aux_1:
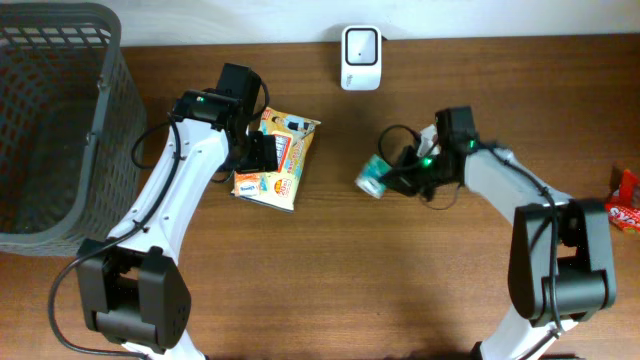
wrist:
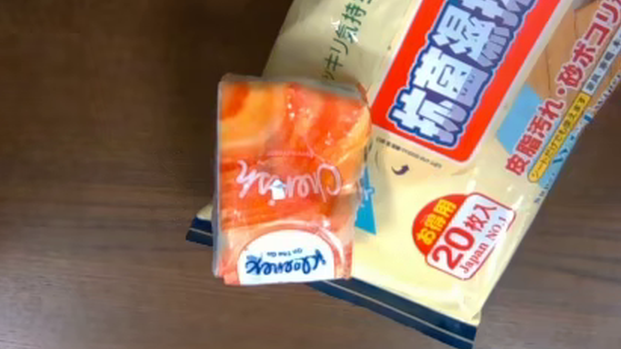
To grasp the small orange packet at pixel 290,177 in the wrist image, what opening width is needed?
~5.2cm
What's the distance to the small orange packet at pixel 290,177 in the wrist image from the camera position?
~17.1cm
